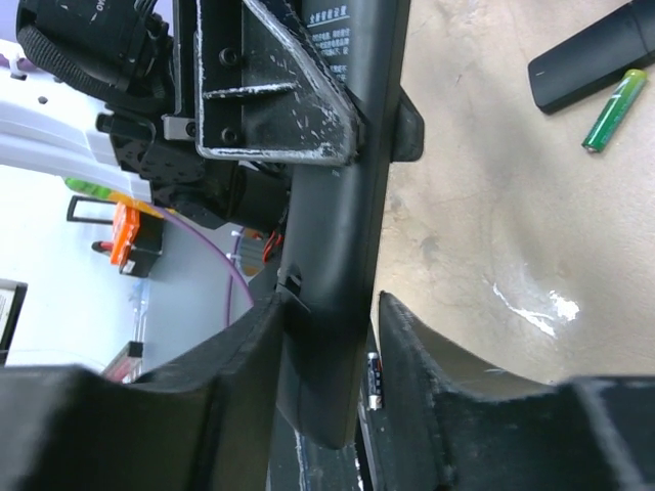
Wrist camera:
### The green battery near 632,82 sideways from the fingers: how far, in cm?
15.3 cm to the right.

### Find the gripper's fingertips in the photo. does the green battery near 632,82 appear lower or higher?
Higher.

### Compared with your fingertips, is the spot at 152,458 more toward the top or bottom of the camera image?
Bottom.

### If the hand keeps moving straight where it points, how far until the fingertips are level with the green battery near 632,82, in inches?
About 4.5 in.

